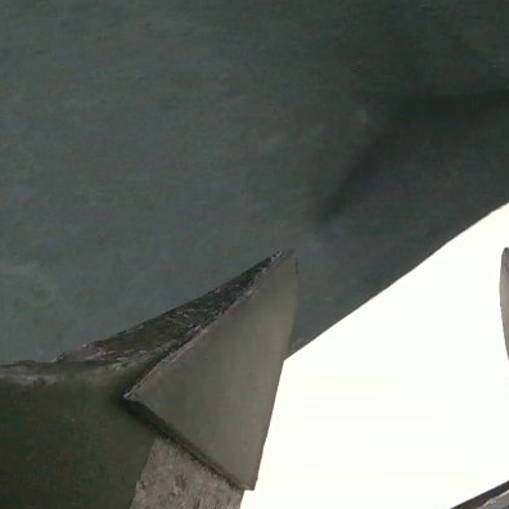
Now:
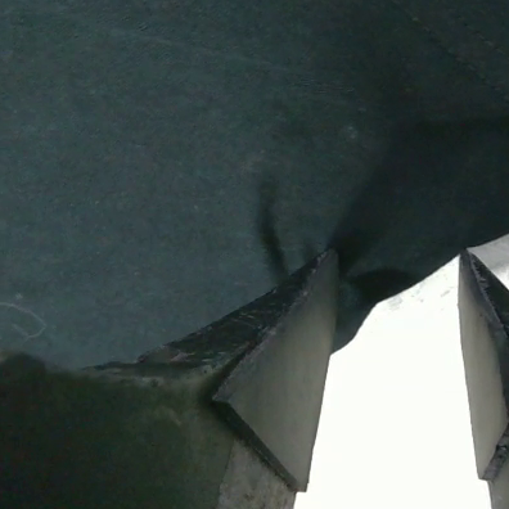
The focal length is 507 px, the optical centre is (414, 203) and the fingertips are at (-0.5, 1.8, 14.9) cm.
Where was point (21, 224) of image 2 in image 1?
[43, 193]
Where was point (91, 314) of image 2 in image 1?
[101, 285]
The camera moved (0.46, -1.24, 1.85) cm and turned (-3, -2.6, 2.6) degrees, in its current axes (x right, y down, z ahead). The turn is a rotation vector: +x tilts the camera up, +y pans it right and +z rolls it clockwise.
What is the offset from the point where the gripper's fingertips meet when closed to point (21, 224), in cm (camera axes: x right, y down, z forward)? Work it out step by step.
In image 1: (43, 193)
Lens distortion: small
Corrected for the turn = (43, 193) rotated by (3, 2.6, -2.6) degrees = (76, 183)
Parallax in x = 76 - 21 = 55 px
Pixels from centre = 76 - 414 = -338 px
Depth = (focal length * move right - pixels from centre * move ahead) / parallax = (507 * 0.46 - (-338) * 1.85) / 55 = (233.22 - (-625.3)) / 55 = 858.52 / 55 = 15.6 cm
Right of the camera: about -12.3 cm
Down from the camera: about 0.7 cm
Offset = (right, down, depth) - fingertips = (-12.3, 0.7, 15.6) - (-0.5, 1.8, 14.9) = (-11.8, -1.1, 0.7) cm
Between the fingers? no
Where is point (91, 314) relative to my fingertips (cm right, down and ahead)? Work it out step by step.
In image 1: (101, 285)
Lens distortion: small
Corrected for the turn = (101, 285) rotated by (3, 2.6, -2.6) degrees = (137, 269)
Parallax in x = 137 - 91 = 46 px
Pixels from centre = 137 - 414 = -277 px
Depth = (focal length * move right - pixels from centre * move ahead) / parallax = (507 * 0.46 - (-277) * 1.85) / 46 = (233.22 - (-512.45)) / 46 = 745.67 / 46 = 16.2 cm
Right of the camera = (x - centre x) * depth / focal length = (91 - 414) * 16.2 / 507 = -10.3 cm
Down from the camera = (y - centre y) * depth / focal length = (314 - 203) * 16.2 / 507 = 3.5 cm
Offset = (right, down, depth) - fingertips = (-10.3, 3.5, 16.2) - (-0.5, 1.8, 14.9) = (-9.8, 1.7, 1.3) cm
Between the fingers? no
